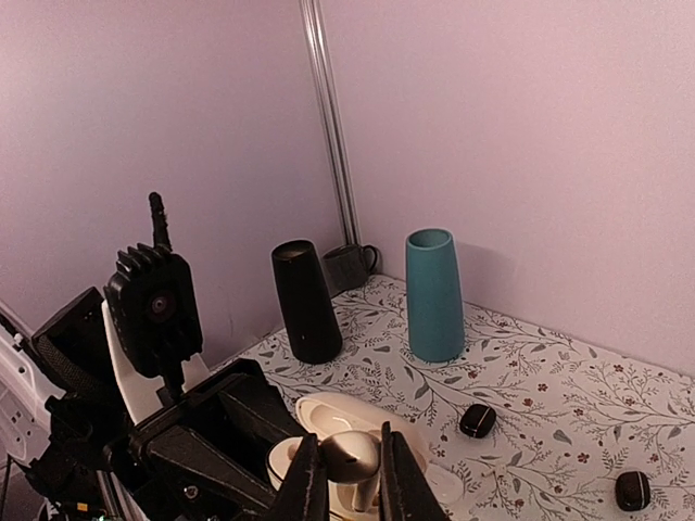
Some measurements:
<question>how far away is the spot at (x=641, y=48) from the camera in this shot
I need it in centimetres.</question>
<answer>31.9 cm</answer>
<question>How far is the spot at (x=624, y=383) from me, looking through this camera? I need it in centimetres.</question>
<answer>44.8 cm</answer>
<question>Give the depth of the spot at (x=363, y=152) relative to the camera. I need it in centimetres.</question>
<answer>79.4 cm</answer>
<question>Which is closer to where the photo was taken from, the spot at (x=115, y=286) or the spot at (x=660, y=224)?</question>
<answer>the spot at (x=115, y=286)</answer>
